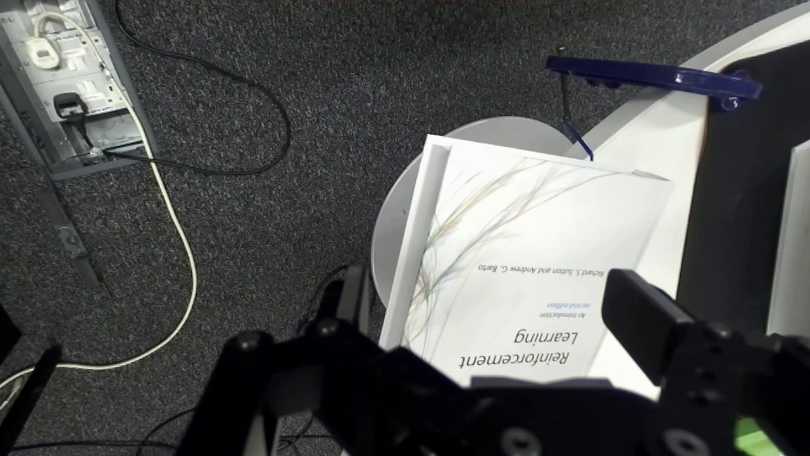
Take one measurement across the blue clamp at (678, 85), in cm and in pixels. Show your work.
Real size ≈ 16.9 cm
Opposite edges: (546, 67), (757, 96)
Size in pixels = √((757 - 546)² + (96 - 67)²) = 213 px
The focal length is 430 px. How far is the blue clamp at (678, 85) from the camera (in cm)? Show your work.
Depth = focal length · real size / size in pixels = 430 · 16.9 / 213 = 34.1 cm
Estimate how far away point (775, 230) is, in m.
0.43
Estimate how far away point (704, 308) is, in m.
0.45
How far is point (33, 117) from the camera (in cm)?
84.0
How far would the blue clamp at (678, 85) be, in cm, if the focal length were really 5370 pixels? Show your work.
Depth = focal length · real size / size in pixels = 5370 · 16.9 / 213 = 426.1 cm
